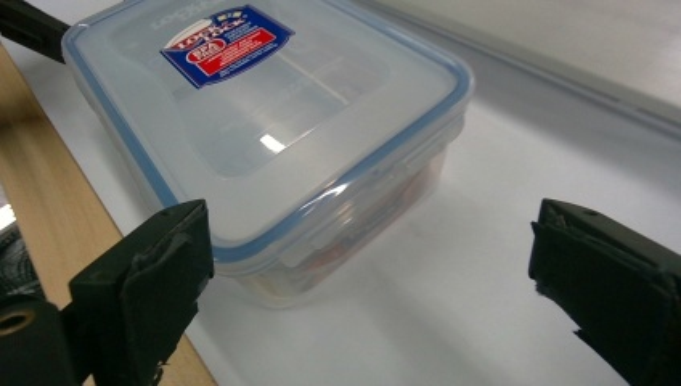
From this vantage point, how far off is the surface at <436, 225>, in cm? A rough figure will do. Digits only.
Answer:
18
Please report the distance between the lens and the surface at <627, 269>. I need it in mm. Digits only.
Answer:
64
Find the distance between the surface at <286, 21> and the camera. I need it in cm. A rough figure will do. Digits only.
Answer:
17
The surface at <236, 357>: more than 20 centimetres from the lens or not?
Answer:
Nope
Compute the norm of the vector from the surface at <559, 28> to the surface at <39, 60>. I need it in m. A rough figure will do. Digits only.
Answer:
0.42
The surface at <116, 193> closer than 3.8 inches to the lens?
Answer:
Nope
